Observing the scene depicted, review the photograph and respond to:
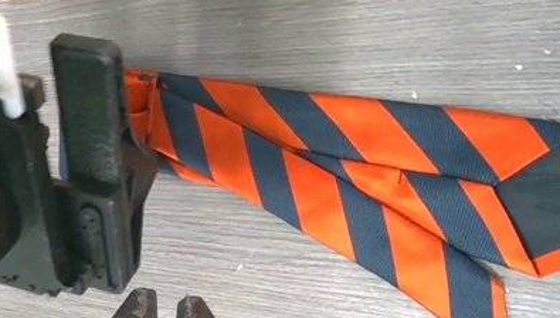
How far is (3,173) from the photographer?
0.186m

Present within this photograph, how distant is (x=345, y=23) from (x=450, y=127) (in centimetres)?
7.2

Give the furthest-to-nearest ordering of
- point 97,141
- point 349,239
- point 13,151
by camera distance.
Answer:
point 349,239 → point 97,141 → point 13,151

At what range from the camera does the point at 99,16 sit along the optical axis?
1.210 ft

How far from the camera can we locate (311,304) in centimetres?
33.9

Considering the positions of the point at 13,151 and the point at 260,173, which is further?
the point at 260,173

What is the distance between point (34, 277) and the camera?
215 mm

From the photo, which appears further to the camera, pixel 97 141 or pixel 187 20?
pixel 187 20

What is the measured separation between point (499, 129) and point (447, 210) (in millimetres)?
42

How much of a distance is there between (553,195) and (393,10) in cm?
11.1

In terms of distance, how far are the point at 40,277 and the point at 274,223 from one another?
154 millimetres

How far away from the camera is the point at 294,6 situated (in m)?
0.329

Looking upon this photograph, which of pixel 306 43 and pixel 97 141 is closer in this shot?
pixel 97 141

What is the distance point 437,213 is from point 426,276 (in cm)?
3.1

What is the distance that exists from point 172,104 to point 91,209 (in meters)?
0.143

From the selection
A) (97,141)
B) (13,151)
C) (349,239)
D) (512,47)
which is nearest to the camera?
(13,151)

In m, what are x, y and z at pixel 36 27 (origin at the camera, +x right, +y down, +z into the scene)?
(-0.156, -0.085, 0.386)

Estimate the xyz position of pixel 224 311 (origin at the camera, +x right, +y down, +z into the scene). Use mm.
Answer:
(-33, 91, 358)

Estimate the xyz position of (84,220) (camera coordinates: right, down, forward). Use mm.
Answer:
(-71, 22, 215)

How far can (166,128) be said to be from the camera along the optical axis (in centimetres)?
34.6

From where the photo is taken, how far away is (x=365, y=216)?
31.6 cm

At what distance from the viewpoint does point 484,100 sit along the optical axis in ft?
0.993

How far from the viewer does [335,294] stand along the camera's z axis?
33.4cm
